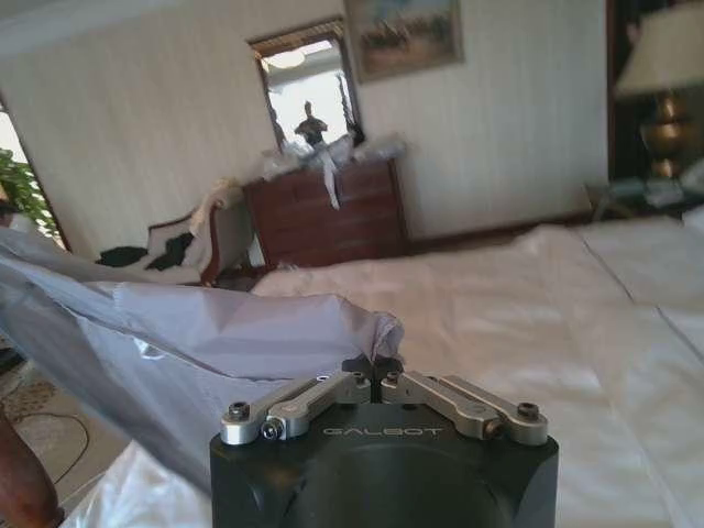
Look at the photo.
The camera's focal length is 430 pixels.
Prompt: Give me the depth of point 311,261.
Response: Around 339.6 centimeters.

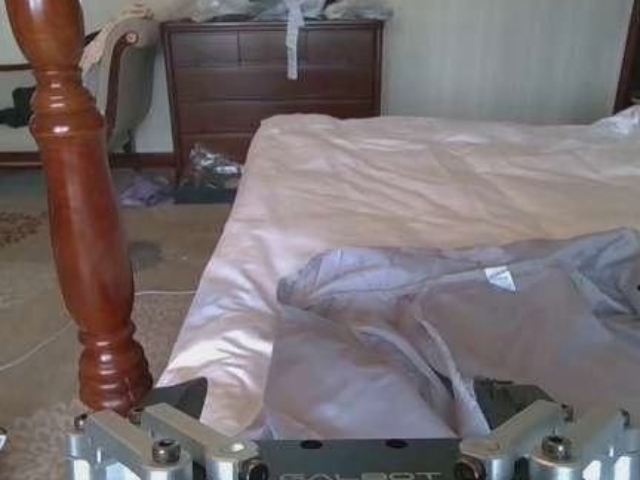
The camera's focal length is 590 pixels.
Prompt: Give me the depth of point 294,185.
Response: Around 114.0 centimeters.

